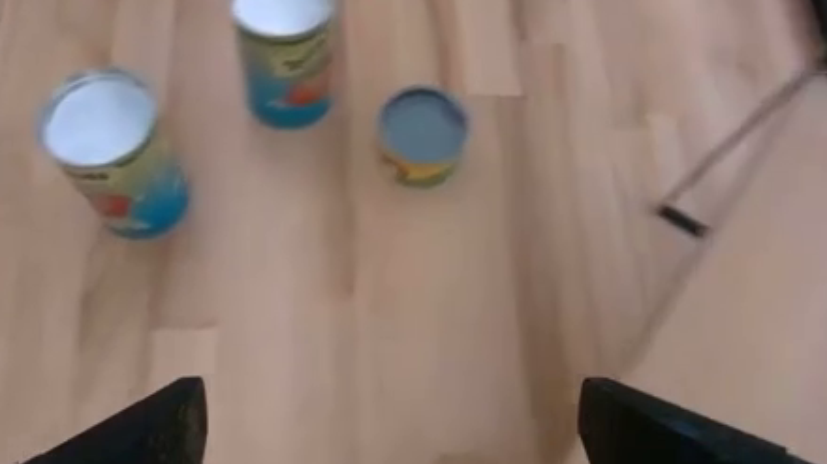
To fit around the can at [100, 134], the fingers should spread 2.4 inches.
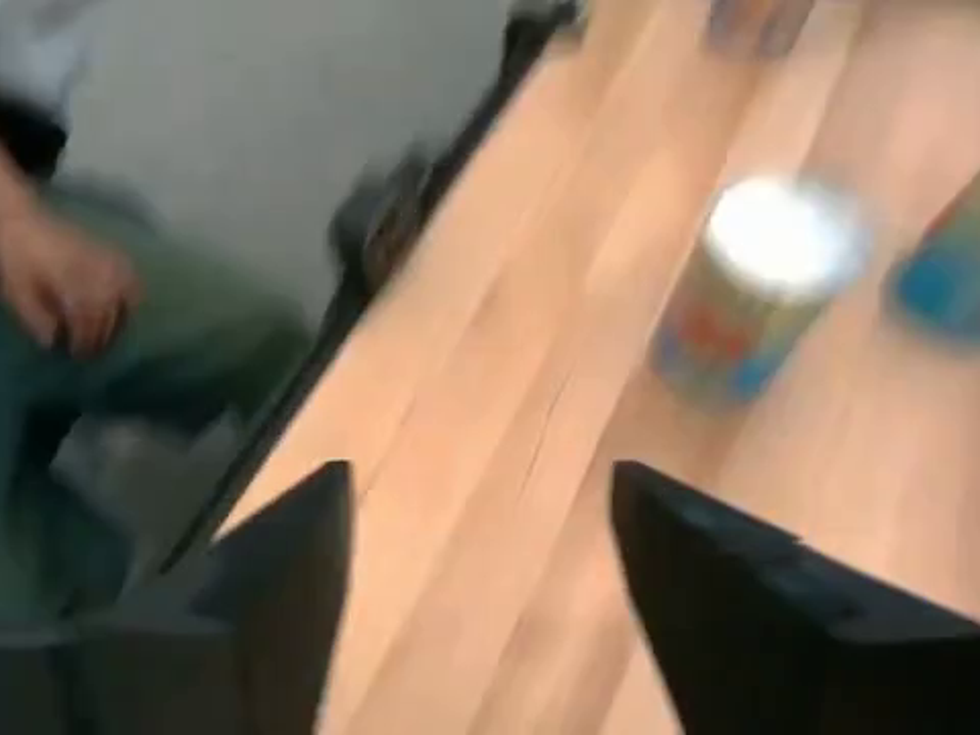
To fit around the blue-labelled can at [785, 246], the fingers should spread 2.3 inches.
